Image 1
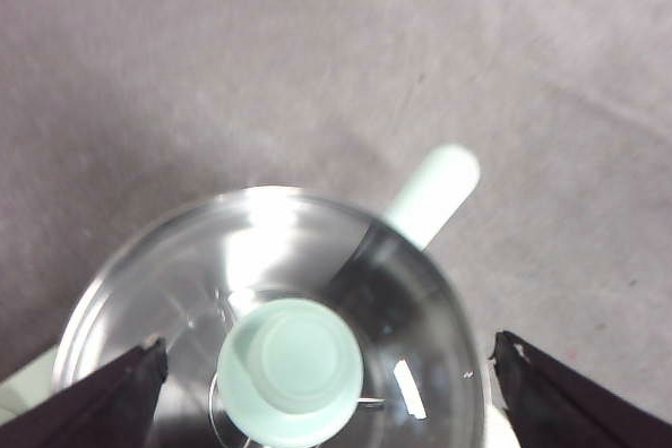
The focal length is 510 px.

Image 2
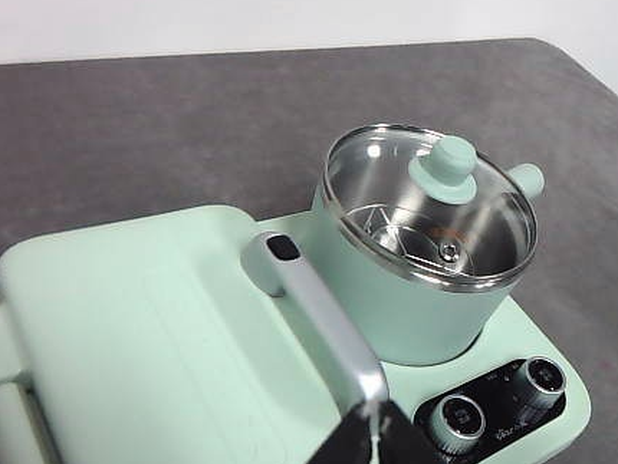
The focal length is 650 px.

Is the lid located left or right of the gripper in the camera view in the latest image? right
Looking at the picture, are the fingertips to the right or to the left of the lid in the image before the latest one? right
